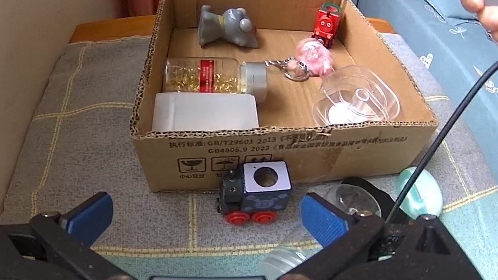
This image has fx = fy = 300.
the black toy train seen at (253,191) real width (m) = 0.052
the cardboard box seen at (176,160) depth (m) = 0.213
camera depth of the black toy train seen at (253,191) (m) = 0.200
